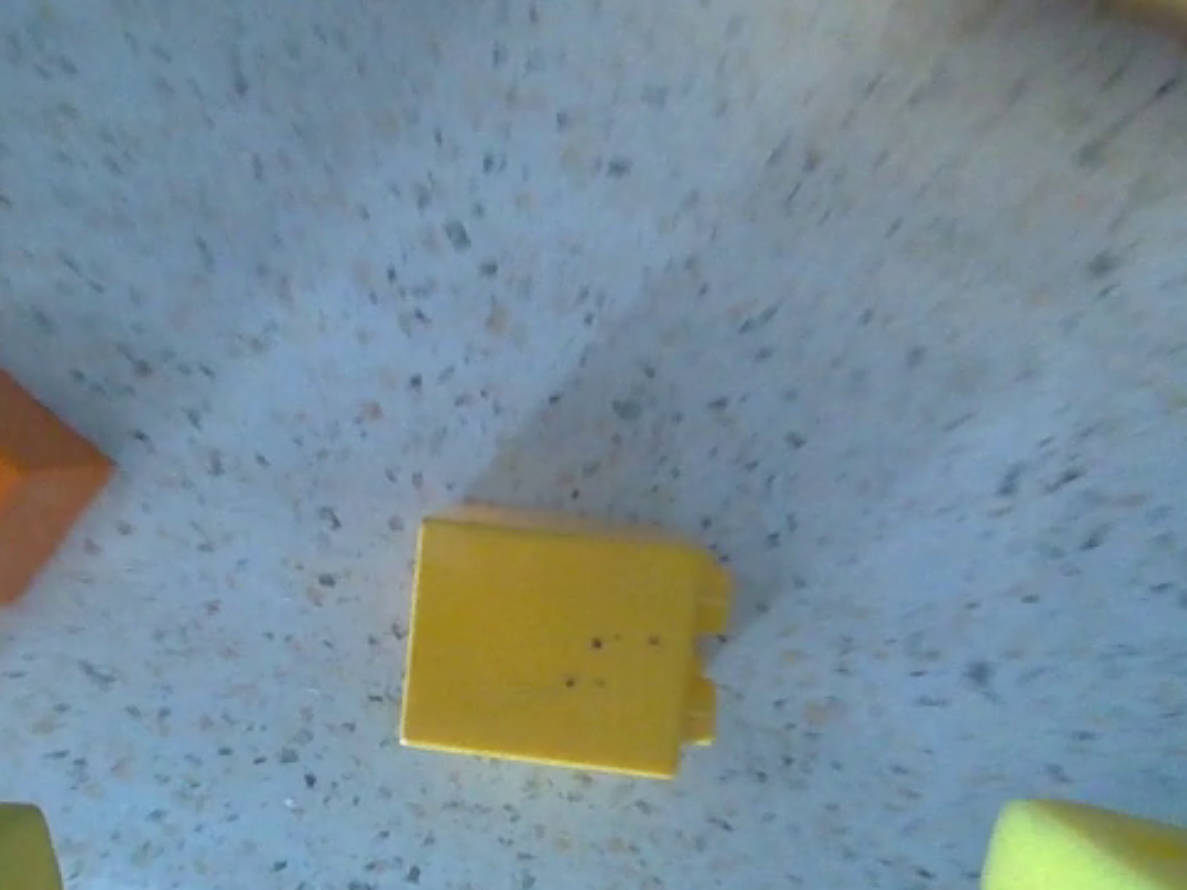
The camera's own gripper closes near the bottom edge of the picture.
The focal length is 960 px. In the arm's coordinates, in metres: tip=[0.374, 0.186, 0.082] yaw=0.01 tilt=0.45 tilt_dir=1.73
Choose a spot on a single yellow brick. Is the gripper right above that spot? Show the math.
Single yellow brick: pixel (562, 646)
Spot straight below the gripper: (536, 744)
Gap right in the image ≈ 0.004 m
Gap up in the image ≈ 0.014 m
Image right, in the arm's axes = (cos(yaw), sin(yaw)) = (cos(0.01), sin(0.01)) = (1.000, 0.010)
Image up, in the arm's axes = (-sin(yaw), cos(yaw)) = (-0.010, 1.000)
Move = gap right × image right + gap up × image up = 0.004 × (1.000, 0.010) + 0.014 × (-0.010, 1.000) = (0.004, 0.014) m
Goal = tip + move = (0.374, 0.186) + (0.004, 0.014) = (0.378, 0.200) m
Distance to move = √(0.004² + 0.014²) = 0.015 m
Lined up (within 0.02 m)? 0.015 < 0.02, so yes
